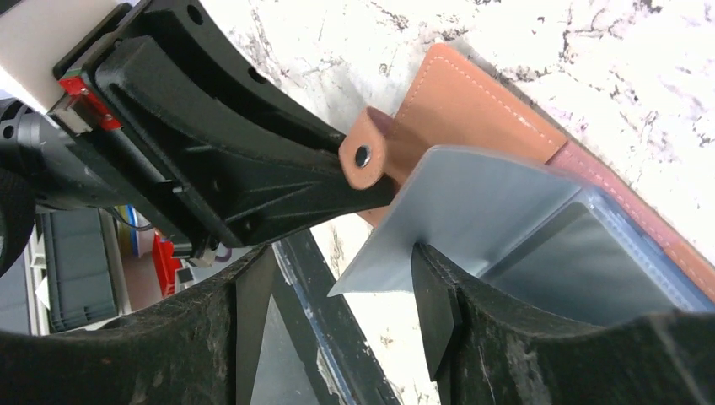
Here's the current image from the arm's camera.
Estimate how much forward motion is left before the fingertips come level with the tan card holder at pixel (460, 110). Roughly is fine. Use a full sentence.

The approach depth from the fingertips to the tan card holder is about 0.03 m.

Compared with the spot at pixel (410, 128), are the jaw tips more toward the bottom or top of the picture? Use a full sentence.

The jaw tips are nearer the bottom of the picture than the spot at pixel (410, 128).

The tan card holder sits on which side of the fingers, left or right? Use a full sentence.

Measured against the claw, the tan card holder lies right.

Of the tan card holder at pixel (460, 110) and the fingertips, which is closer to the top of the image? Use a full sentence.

The tan card holder at pixel (460, 110) is closer to the top edge than the fingertips.

